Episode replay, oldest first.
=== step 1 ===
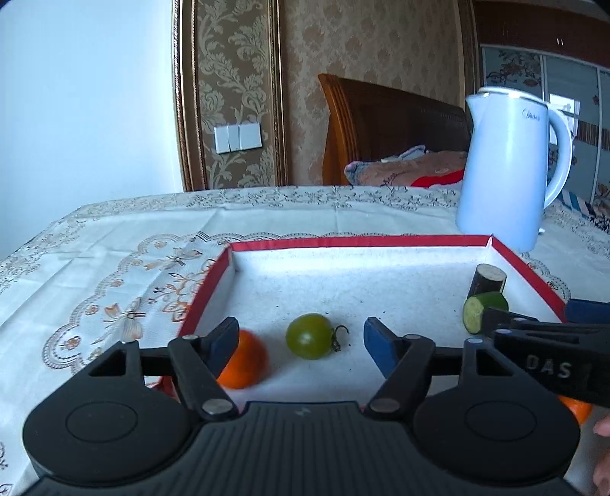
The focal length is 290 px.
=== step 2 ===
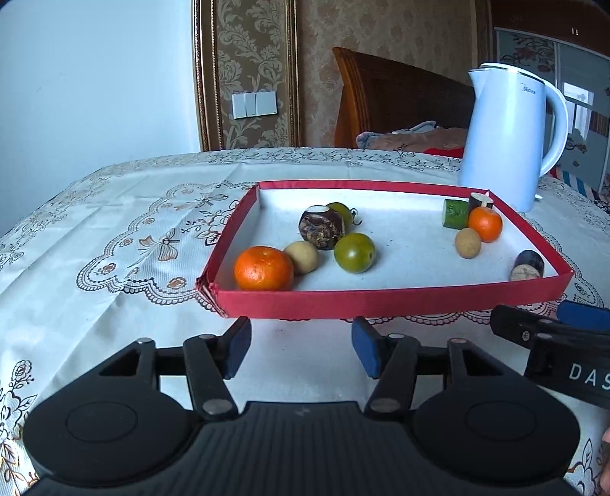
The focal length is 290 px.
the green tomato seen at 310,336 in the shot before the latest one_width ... 3.5cm
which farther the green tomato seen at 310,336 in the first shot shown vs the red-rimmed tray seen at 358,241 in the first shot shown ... the red-rimmed tray
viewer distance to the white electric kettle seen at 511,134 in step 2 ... 32.5cm
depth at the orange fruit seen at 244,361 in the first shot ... 16.9cm
